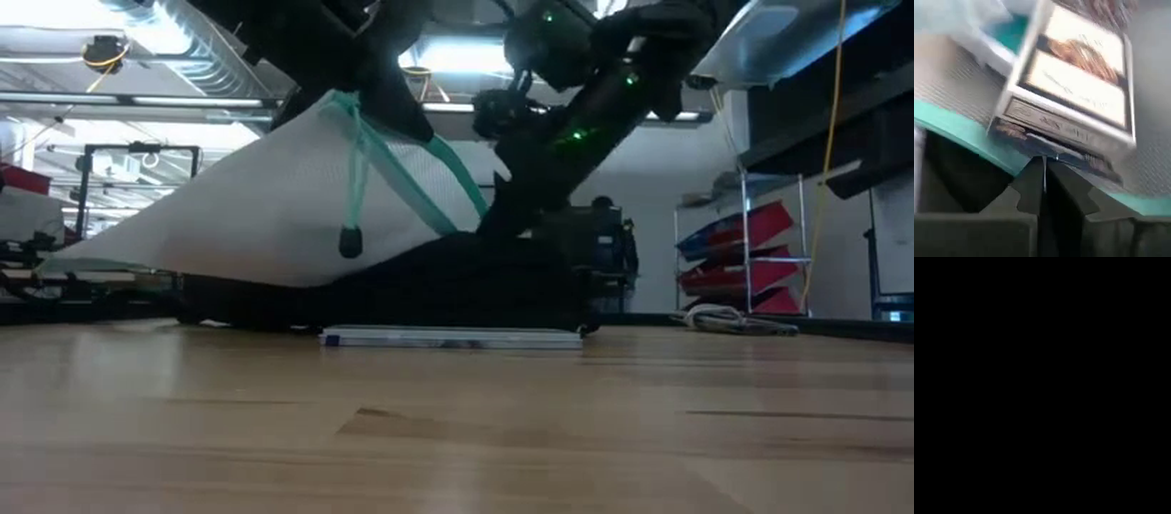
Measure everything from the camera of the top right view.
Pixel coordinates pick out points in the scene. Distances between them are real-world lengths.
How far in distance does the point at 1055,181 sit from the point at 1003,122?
36 millimetres

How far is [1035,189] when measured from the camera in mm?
72

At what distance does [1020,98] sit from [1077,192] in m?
0.044

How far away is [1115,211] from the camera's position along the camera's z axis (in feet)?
0.202

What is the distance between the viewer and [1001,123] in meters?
0.103

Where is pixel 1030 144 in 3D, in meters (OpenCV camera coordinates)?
(-0.006, 0.008, 0.109)

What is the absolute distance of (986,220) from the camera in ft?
0.110

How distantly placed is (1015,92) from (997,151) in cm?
3.3

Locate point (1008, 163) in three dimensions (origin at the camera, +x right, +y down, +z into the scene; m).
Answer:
(-0.016, 0.016, 0.110)

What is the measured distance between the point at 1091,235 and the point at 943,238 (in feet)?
0.116

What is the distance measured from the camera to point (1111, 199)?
2.68 inches

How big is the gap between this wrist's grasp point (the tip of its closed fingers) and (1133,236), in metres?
0.072

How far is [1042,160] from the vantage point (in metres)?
0.099

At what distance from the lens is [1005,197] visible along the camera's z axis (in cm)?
6.5

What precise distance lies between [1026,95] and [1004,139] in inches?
1.05

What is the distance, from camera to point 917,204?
15.3 cm

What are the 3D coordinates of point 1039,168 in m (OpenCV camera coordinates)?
(-0.001, 0.015, 0.089)

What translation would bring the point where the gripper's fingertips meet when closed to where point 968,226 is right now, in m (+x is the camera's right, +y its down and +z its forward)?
(-0.012, -0.004, -0.077)

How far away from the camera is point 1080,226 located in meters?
0.062
